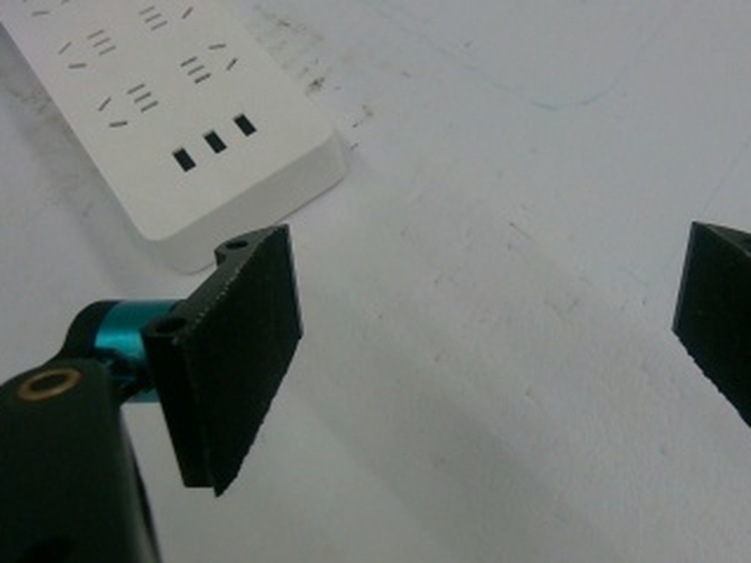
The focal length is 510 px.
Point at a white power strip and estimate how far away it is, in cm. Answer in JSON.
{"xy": [205, 135], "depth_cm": 21.0}
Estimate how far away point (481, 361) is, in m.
0.202
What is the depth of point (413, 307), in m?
0.211
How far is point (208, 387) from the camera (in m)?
0.076
